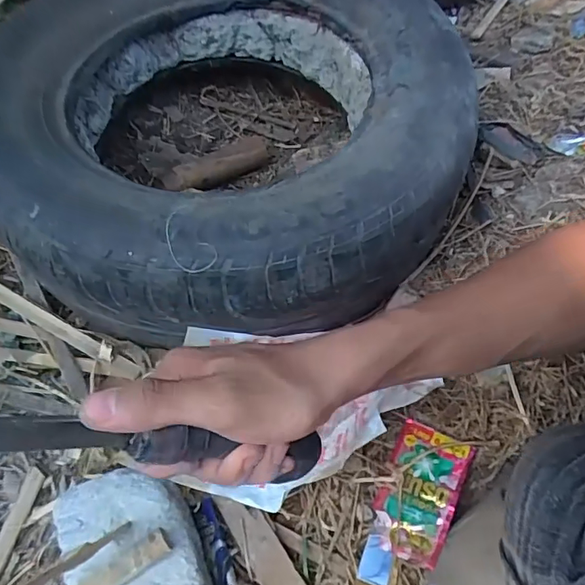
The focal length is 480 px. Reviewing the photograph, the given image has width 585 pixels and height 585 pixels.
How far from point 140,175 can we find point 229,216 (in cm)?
37.7

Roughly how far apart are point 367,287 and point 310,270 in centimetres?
8.8

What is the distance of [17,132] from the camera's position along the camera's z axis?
1.637 ft

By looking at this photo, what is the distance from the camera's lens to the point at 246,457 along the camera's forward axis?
246 mm

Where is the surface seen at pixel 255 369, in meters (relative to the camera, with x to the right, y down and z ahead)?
(-0.018, 0.037, 0.234)

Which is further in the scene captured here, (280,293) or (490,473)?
(490,473)

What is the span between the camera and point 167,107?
0.808 m

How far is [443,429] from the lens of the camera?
1.685ft

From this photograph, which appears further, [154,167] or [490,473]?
[154,167]

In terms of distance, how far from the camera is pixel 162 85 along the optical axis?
31.36 inches

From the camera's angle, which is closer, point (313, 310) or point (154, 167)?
point (313, 310)

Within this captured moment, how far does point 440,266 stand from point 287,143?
35.9cm

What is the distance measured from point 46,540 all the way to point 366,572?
310mm

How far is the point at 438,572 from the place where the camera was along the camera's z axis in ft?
1.353

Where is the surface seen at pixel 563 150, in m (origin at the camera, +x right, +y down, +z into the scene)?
(0.403, -0.213, 0.715)

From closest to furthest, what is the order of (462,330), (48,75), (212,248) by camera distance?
(462,330) < (212,248) < (48,75)

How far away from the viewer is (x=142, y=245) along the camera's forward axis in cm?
42.2

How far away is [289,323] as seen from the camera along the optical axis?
1.621ft

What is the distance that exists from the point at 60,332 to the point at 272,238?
298mm

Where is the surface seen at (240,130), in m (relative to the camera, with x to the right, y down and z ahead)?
(-0.089, -0.278, 0.809)

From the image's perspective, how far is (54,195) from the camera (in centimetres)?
45.1

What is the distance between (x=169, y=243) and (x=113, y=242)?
5.1 cm

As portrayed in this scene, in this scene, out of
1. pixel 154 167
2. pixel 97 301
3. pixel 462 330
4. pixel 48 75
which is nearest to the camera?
pixel 462 330
